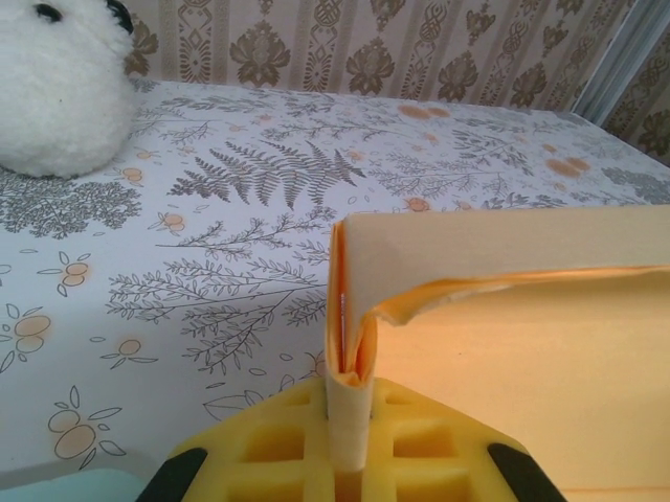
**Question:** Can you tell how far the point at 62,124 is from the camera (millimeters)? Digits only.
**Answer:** 222

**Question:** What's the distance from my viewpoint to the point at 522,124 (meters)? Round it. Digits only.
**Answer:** 0.55

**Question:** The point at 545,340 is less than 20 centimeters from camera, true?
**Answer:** Yes

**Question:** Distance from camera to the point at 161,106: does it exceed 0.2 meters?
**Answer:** Yes

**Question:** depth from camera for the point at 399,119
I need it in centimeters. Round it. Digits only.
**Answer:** 46

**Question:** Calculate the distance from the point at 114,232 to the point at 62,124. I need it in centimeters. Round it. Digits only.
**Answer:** 6

